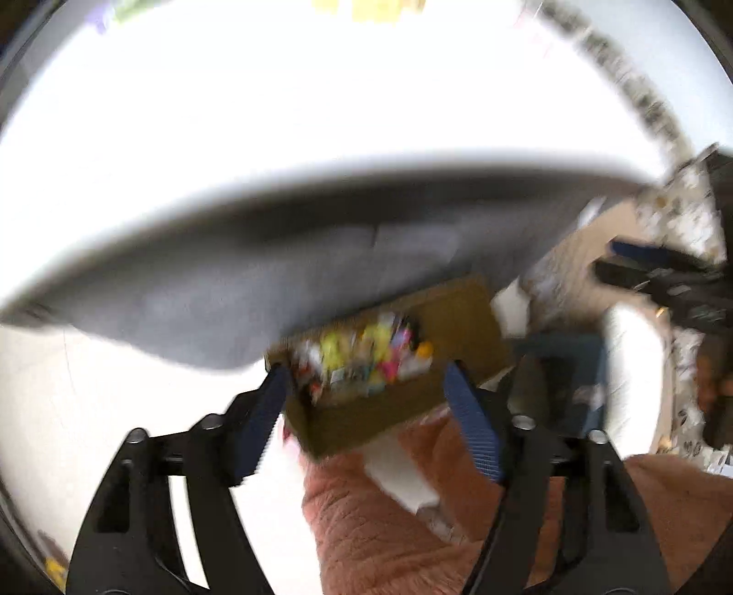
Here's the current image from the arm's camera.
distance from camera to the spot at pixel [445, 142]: 0.081 metres
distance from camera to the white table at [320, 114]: 0.072 metres
